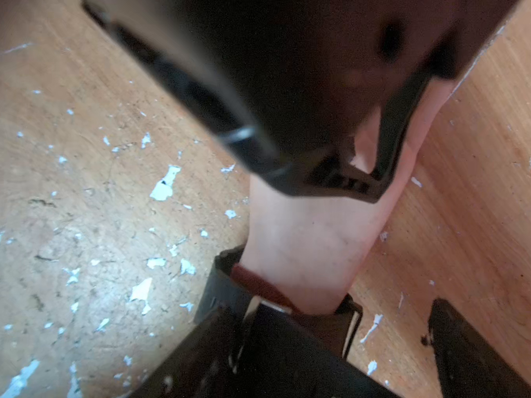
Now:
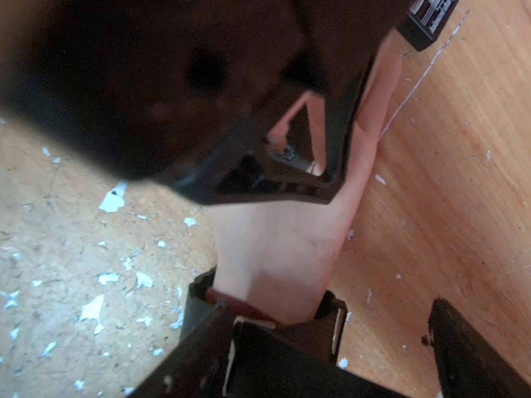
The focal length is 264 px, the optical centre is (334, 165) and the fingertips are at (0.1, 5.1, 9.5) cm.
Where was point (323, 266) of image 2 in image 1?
[351, 266]
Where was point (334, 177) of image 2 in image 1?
[384, 176]
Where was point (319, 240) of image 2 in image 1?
[350, 239]
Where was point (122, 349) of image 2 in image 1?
[166, 331]
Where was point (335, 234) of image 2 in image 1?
[366, 234]
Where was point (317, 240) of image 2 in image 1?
[348, 239]
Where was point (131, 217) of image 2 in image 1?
[178, 206]
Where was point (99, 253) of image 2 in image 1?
[149, 239]
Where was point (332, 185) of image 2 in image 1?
[381, 184]
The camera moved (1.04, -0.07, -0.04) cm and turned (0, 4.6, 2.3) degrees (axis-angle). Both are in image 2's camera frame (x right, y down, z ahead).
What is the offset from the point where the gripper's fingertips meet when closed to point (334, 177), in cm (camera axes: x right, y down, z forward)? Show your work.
Same point in image 1: (384, 176)
Lens distortion: small
Corrected for the turn = (384, 176) rotated by (0, -4.6, -2.3) degrees = (363, 174)
Parallax in x = 363 − 334 = 29 px
Pixels from centre = 363 − 334 = 29 px
Depth = (focal length × move right − pixels from centre × move ahead) ÷ parallax = (264 × 1.04 − 29 × (-0.04)) ÷ 29 = (274.56 − (-1.16)) ÷ 29 = 275.72 ÷ 29 = 9.5 cm
Right of the camera = (x − centre x) × depth ÷ focal length = (334 − 334) × 9.5 ÷ 264 = 0.0 cm
Down from the camera = (y − centre y) × depth ÷ focal length = (177 − 165) × 9.5 ÷ 264 = 0.4 cm
From the fingertips = (right, down, depth) − fingertips = (0.0, 0.4, 9.5) − (0.1, 5.1, 9.5) = (-0.1, -4.7, 0.0) cm
Between the fingers? no
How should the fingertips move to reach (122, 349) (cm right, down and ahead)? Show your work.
Same point in image 1: (166, 331)
Lens distortion: small
Corrected for the turn = (166, 331) rotated by (0, -4.6, -2.3) degrees = (142, 348)
Parallax in x = 142 − 122 = 20 px
Pixels from centre = 142 − 334 = -192 px
Depth = (focal length × move right − pixels from centre × move ahead) ÷ parallax = (264 × 1.04 − (-192) × (-0.04)) ÷ 20 = (274.56 − 7.68) ÷ 20 = 266.88 ÷ 20 = 13.3 cm
Right of the camera ≈ -10.7 cm
Down from the camera ≈ 8.7 cm
From the fingertips = (right, down, depth) − fingertips = (-10.7, 8.7, 13.3) − (0.1, 5.1, 9.5) = (-10.8, 3.6, 3.8) cm
Between the fingers? no
